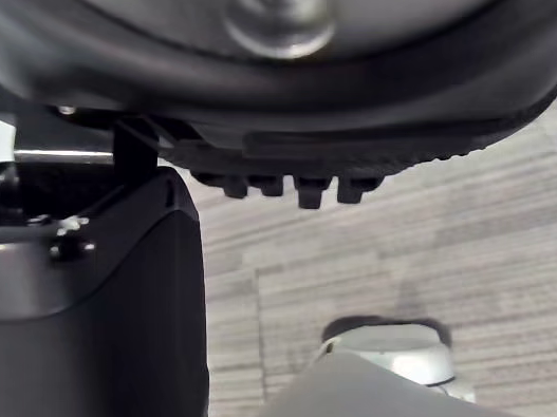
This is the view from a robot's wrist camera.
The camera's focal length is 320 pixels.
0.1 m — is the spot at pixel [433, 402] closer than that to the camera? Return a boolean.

False

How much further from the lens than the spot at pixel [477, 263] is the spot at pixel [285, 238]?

Estimated 0.118 m.

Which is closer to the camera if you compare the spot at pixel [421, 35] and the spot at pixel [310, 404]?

The spot at pixel [421, 35] is closer to the camera.

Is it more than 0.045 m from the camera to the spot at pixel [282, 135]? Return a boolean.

True

